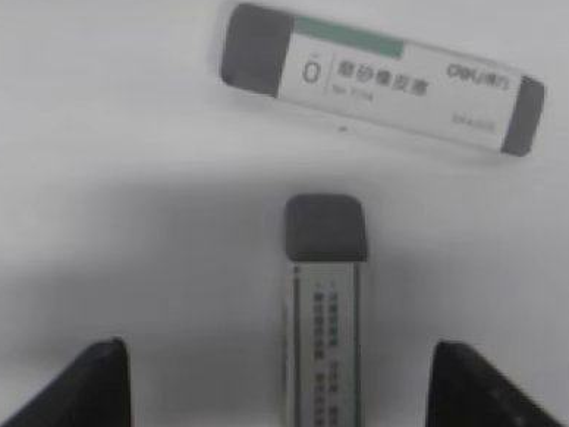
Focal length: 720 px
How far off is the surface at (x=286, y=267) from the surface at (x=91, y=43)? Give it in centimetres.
About 5.7 cm.

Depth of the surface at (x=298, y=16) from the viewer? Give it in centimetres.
About 13.1 cm.

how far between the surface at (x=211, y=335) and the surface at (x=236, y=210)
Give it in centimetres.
About 2.6 cm.

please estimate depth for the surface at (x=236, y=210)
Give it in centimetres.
About 14.3 cm.

